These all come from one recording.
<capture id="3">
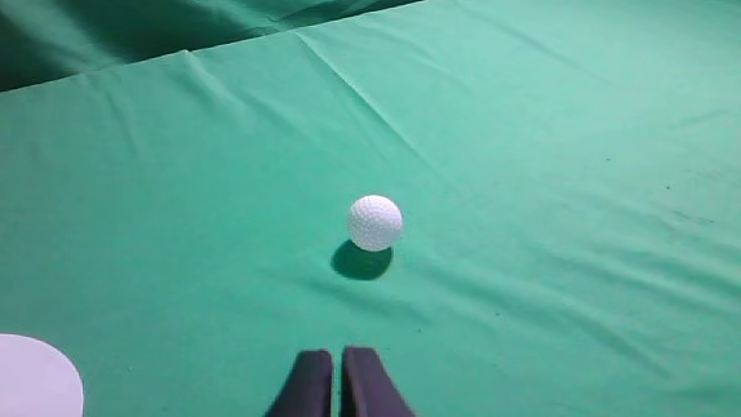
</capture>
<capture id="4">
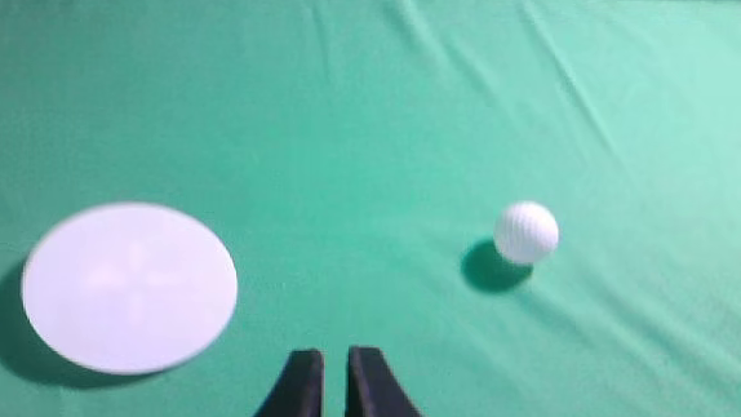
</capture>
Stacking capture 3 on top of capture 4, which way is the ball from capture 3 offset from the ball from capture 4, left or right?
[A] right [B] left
B
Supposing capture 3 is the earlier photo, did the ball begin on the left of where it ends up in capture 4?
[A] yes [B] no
A
